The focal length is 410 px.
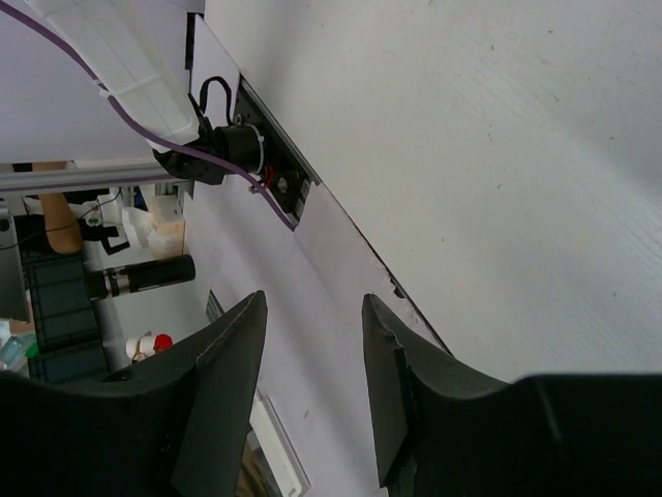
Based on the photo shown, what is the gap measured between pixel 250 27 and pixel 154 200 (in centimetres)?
58.6

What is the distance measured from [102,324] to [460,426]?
2.768 m

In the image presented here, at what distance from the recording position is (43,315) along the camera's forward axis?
91.22 inches

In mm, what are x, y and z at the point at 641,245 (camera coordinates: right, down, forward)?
(165, -5, 213)

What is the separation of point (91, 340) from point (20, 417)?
2.707 m

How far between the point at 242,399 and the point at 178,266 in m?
0.929

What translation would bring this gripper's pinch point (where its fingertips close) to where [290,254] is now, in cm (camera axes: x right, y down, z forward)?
(-5.1, -1.7, 41.6)

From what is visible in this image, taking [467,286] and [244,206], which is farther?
[244,206]

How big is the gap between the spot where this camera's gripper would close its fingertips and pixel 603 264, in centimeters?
18.2

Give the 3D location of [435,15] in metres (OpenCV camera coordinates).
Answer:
(0.076, -0.174, 0.292)

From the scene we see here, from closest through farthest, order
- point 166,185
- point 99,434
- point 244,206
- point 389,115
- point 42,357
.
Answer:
point 99,434 < point 389,115 < point 244,206 < point 166,185 < point 42,357

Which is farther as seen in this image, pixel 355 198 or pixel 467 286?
pixel 355 198

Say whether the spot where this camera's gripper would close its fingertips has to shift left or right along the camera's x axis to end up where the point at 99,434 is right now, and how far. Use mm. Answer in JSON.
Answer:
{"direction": "left", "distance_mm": 21}

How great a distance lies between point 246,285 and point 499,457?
708mm

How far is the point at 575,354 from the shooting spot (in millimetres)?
253

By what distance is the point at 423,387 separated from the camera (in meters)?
0.065

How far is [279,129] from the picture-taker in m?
0.514

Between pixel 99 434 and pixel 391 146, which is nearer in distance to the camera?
pixel 99 434

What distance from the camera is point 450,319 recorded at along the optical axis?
335 mm

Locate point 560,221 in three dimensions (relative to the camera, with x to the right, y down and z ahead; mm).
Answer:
(140, -21, 246)

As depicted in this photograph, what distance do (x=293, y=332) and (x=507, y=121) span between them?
0.431 metres

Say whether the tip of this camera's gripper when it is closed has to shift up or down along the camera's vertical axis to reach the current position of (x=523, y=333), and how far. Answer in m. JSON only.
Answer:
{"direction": "down", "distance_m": 0.039}

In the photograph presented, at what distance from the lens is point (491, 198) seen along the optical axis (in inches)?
11.13

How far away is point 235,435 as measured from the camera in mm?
101

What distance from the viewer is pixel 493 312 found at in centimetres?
29.8

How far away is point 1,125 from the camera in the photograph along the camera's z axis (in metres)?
0.660

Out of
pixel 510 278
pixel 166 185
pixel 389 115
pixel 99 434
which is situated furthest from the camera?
pixel 166 185
